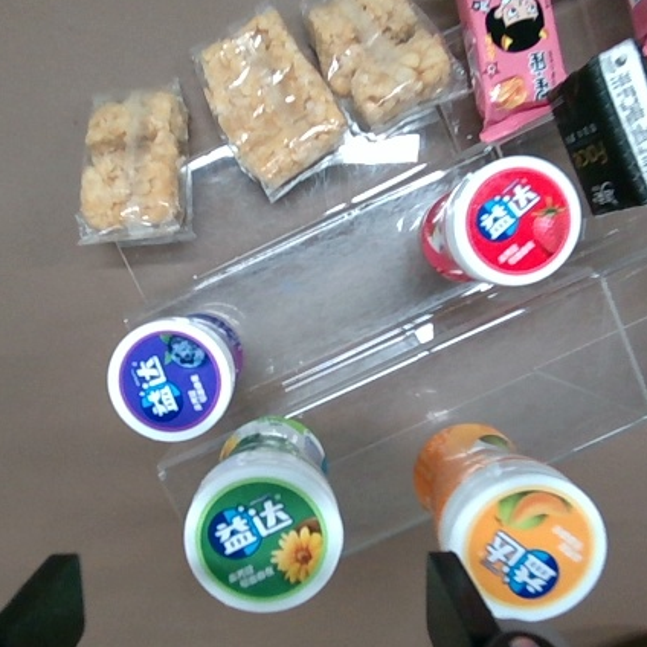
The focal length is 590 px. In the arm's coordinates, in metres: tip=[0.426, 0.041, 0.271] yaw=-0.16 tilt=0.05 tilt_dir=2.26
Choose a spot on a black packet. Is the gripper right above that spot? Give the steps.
Black packet: pixel (606, 110)
Spot straight below the gripper: (273, 502)
Gap right in the image ~ 0.152 m
Gap up in the image ~ 0.151 m
Image right, in the arm's axes = (cos(yaw), sin(yaw)) = (cos(-0.16), sin(-0.16)) = (0.987, -0.159)
Image up, in the arm's axes = (-sin(yaw), cos(yaw)) = (0.159, 0.987)
Move = gap right * image right + gap up * image up = 0.152 * (0.987, -0.159) + 0.151 * (0.159, 0.987) = (0.174, 0.125) m
Goal = tip + move = (0.426, 0.041) + (0.174, 0.125) = (0.600, 0.166) m
Distance to move = sqrt(0.174**2 + 0.125**2) = 0.214 m
Lined up (within 0.02 m)? 0.214 >= 0.02, so no
